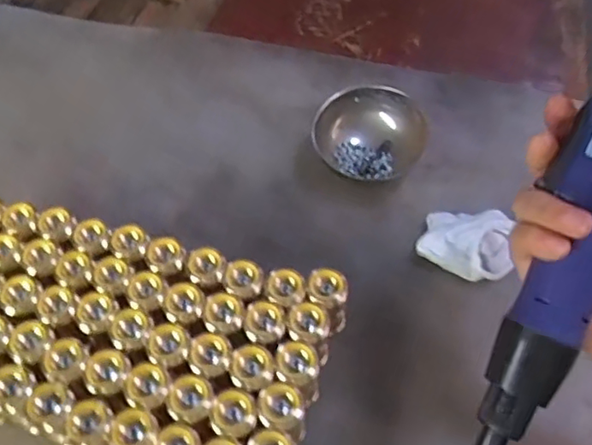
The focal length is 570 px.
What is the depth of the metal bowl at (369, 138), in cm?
57.1
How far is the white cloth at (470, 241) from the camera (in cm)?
50.5
